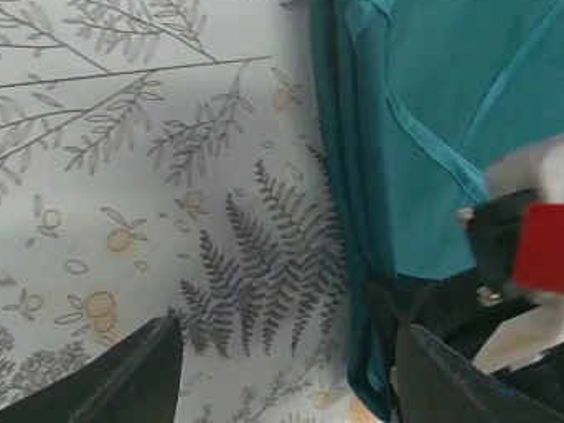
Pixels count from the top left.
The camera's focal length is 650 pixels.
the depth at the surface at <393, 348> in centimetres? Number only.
28.3

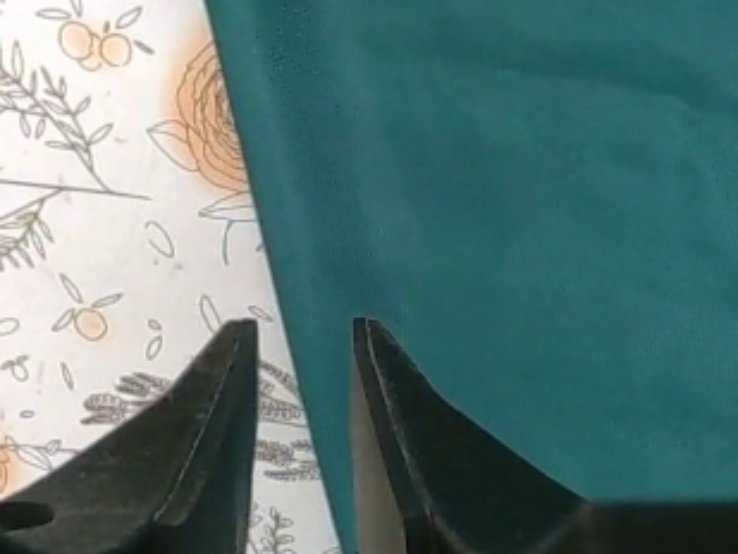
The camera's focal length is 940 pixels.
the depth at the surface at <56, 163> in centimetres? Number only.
23.9

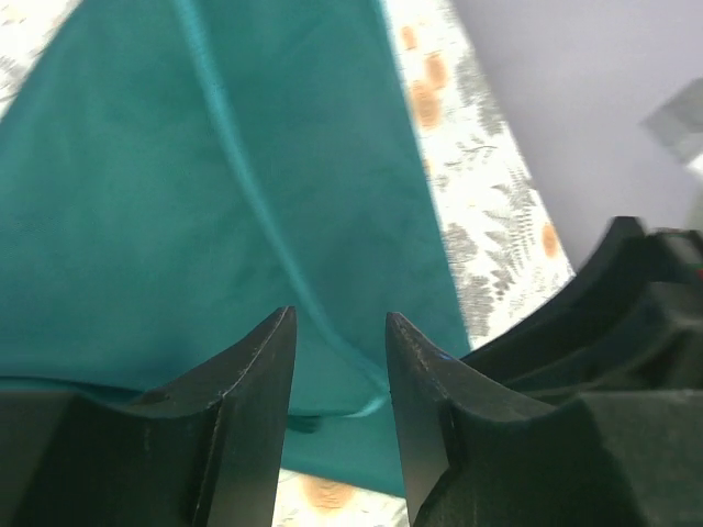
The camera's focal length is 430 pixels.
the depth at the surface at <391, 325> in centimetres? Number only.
12.8

